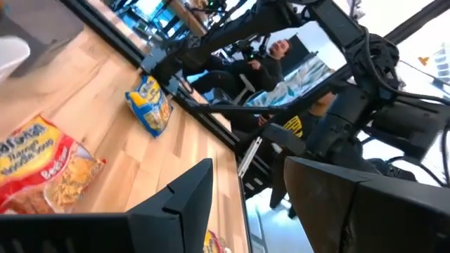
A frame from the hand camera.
How far off is the blue-edged Maruchan noodle packet at (148, 100) from the hand's fingertips? 42.9 cm
I need to know whether the white bin at (15, 48) is less than 50 cm from the hand's fingertips. Reply YES or NO. YES
